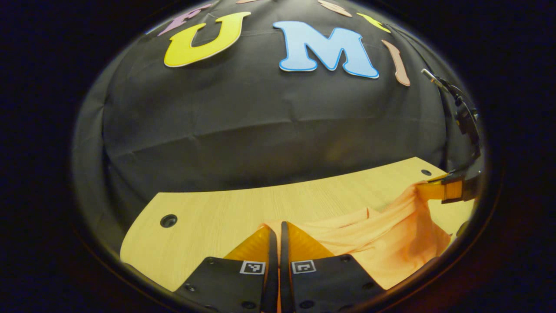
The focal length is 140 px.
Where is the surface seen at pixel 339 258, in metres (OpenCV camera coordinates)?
(0.039, 0.071, 0.060)

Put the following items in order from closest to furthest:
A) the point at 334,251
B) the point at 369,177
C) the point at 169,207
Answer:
the point at 334,251 → the point at 169,207 → the point at 369,177

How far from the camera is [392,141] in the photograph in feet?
1.318

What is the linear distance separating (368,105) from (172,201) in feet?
2.324

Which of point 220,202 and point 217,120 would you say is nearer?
point 220,202

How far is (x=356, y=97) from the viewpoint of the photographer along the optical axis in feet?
1.142

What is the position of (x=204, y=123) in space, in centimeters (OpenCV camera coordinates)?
(-21.8, -12.3, 36.3)

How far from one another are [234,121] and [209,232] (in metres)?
0.327

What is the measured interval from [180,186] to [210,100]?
36.0cm

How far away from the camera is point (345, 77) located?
1.068 feet

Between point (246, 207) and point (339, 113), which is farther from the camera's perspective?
point (339, 113)

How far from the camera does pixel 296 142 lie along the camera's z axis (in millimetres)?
398

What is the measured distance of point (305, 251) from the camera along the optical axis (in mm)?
82

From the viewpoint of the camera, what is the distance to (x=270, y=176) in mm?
435

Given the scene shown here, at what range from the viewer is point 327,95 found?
1.150 ft

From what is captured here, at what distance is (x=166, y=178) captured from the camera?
15.76 inches

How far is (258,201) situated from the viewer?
1.044ft

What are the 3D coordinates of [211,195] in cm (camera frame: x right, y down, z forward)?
(-18.7, 11.3, 34.8)

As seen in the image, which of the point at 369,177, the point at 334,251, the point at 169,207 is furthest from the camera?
the point at 369,177

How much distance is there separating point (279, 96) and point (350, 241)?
410 millimetres

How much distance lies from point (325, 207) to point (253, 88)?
0.395m

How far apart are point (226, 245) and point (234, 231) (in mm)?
40

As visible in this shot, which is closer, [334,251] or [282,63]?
[334,251]
